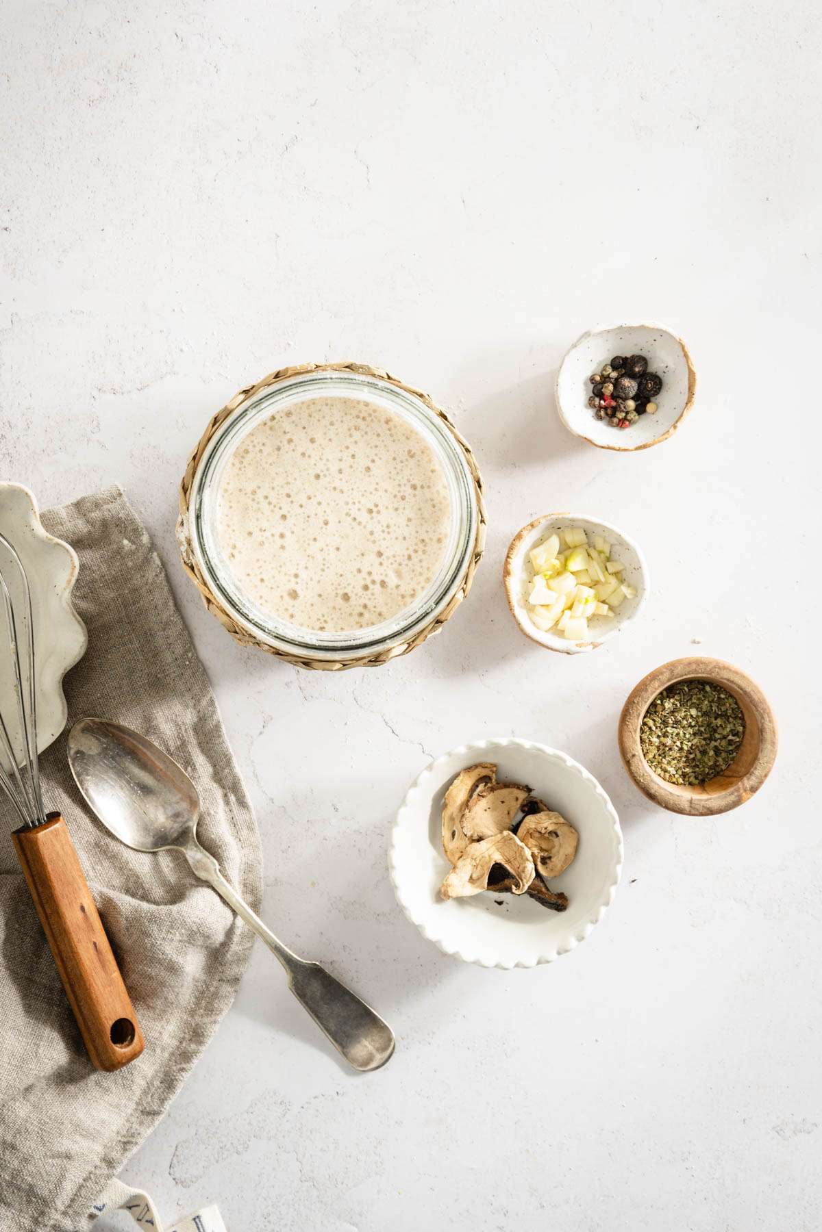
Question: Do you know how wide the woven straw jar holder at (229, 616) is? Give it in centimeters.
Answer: 12

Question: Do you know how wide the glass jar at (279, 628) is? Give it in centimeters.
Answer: 12

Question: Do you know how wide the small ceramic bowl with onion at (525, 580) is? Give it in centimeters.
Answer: 6

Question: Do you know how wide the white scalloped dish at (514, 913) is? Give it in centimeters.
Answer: 10

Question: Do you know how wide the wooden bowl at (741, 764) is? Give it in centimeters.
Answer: 7

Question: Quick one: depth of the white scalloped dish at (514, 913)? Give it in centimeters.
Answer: 50

